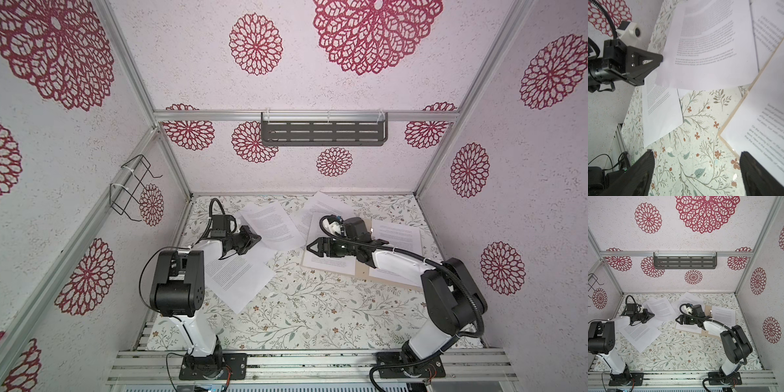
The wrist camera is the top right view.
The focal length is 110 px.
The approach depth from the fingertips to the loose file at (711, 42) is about twenty-three centimetres.
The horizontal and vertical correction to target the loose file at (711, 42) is four centimetres to the right and seven centimetres up.
